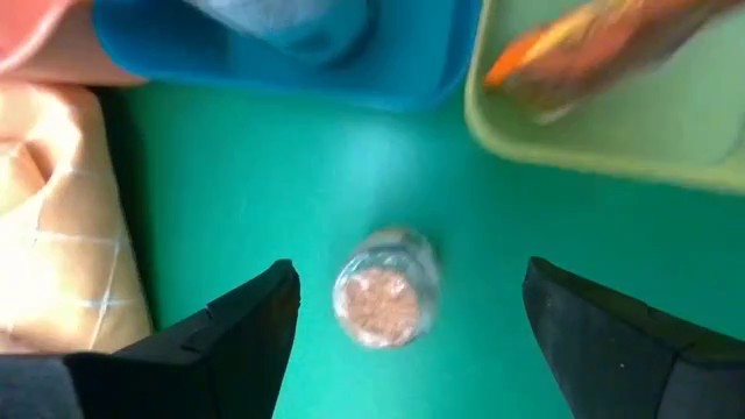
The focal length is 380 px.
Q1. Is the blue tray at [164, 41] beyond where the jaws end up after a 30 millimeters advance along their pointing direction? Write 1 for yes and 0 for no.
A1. 1

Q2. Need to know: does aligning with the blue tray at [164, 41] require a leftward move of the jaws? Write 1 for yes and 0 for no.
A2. 1

